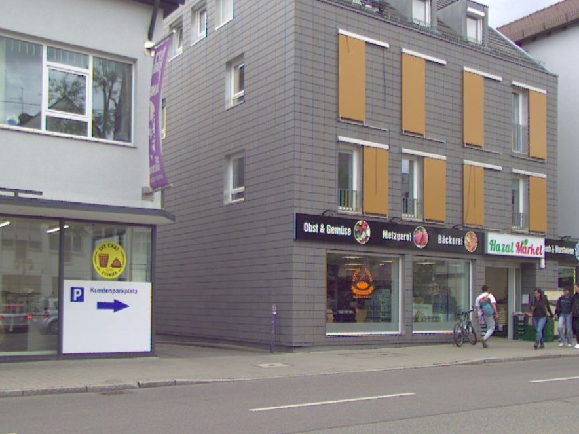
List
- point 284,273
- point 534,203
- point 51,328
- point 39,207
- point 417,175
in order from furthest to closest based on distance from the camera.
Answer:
point 534,203 > point 417,175 > point 284,273 > point 51,328 > point 39,207

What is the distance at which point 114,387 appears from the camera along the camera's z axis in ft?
32.1

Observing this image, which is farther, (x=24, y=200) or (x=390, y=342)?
(x=390, y=342)

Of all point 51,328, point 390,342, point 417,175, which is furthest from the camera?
point 417,175

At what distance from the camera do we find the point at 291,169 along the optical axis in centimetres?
1699

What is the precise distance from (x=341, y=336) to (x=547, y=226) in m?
10.1

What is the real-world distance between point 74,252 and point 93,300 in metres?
4.32

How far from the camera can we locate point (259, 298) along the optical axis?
1753 centimetres

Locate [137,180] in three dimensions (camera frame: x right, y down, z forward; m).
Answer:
(-3.44, -0.80, 14.44)

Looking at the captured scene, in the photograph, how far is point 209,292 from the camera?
19.6 m

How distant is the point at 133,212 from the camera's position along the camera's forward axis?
13.6 metres

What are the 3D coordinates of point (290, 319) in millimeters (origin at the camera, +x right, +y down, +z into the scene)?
(6, 2530, 16572)

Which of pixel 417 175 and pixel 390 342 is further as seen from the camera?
pixel 417 175

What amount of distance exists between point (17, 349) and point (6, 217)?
3.62 m

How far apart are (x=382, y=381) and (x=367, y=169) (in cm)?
890

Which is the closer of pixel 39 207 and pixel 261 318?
pixel 39 207

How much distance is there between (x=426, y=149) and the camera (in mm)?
20101

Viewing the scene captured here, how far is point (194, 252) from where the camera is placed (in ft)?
67.3

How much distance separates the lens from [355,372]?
12.0 metres

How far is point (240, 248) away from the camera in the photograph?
18.4m

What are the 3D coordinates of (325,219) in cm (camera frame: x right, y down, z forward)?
(90, 9, 1743)

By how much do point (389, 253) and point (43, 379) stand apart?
12156 mm

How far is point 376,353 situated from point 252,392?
6725 millimetres
